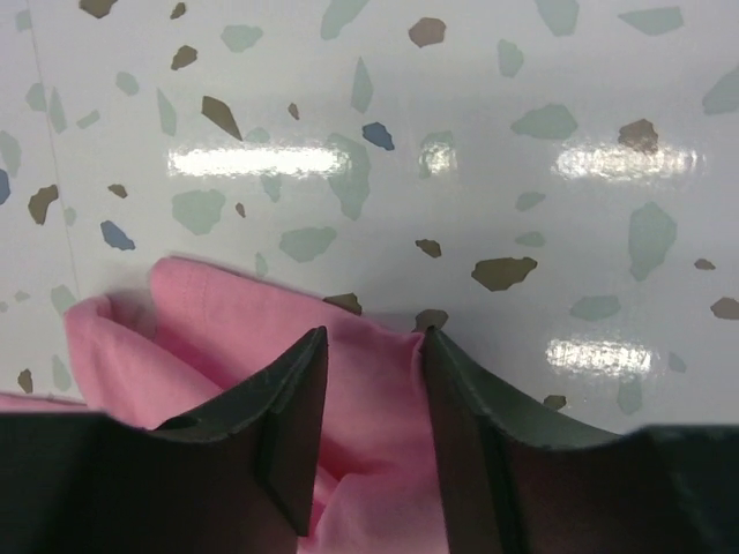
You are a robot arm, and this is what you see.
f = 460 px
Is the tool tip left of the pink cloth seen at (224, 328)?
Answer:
No.
